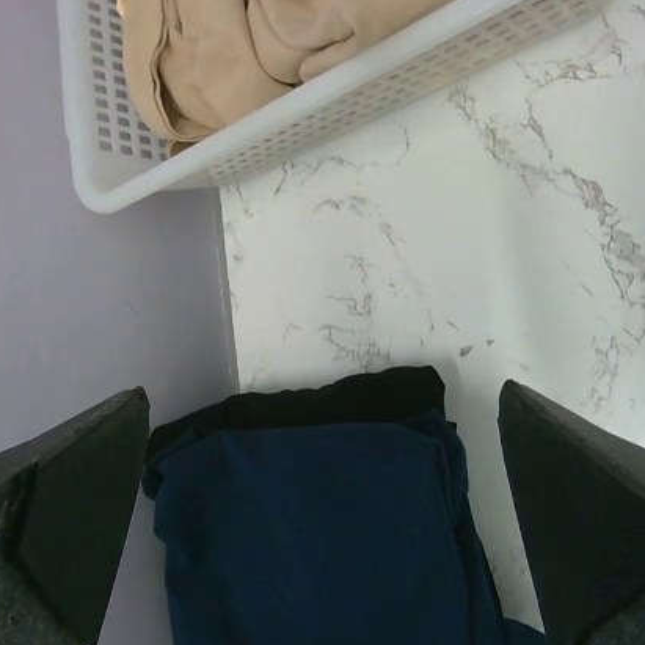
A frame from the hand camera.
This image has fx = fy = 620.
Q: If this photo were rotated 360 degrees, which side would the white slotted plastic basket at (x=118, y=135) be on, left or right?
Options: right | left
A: left
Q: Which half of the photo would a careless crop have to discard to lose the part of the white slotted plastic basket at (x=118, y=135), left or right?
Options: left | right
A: left
